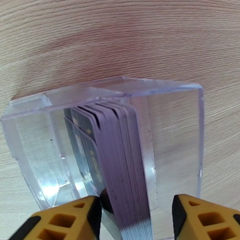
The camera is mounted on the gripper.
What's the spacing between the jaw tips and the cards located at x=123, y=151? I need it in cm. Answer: I'd put it at 3.9cm.
